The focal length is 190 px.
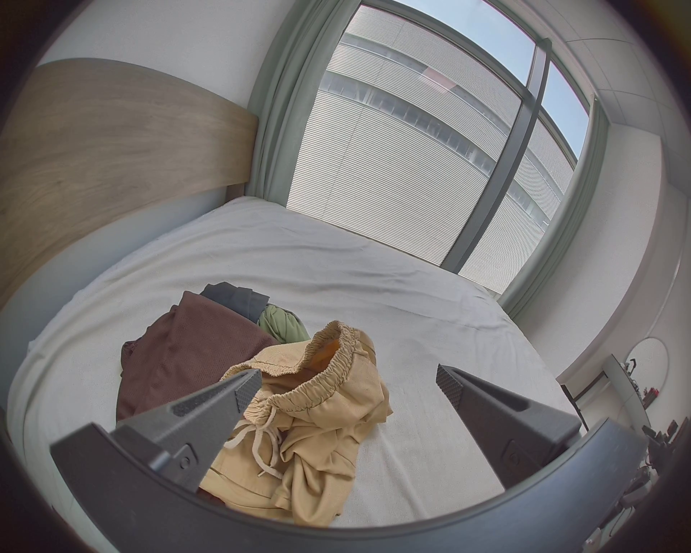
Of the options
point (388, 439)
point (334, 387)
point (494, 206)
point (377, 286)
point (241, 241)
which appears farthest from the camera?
point (494, 206)

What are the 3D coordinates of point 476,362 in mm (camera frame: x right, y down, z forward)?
(440, 289, 513)

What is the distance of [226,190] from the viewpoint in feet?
2.640

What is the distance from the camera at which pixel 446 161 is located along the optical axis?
3.515 ft

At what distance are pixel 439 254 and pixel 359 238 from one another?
77.8cm

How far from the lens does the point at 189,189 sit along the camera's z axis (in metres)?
0.527

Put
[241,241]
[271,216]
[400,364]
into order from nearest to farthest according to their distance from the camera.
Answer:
[400,364] < [241,241] < [271,216]

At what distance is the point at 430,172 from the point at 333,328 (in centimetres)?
132.6

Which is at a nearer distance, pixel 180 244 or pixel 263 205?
pixel 180 244

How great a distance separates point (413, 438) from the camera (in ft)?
0.882

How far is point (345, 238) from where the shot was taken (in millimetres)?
1001

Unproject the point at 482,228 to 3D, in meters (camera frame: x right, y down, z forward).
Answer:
(1.028, -0.366, 1.189)

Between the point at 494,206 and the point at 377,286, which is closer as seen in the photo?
the point at 377,286

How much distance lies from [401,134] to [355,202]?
21.70 inches

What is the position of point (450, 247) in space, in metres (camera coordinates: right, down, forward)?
(0.868, -0.240, 1.410)

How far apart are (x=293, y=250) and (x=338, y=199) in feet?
2.242

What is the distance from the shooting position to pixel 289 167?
0.970m

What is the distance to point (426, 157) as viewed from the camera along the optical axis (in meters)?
1.062

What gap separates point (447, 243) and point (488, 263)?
17.05 inches

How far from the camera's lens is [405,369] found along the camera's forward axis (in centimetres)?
40.6

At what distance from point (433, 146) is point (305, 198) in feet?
3.065

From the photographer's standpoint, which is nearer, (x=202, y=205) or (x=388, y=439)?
(x=388, y=439)

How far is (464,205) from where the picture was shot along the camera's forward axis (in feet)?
4.049
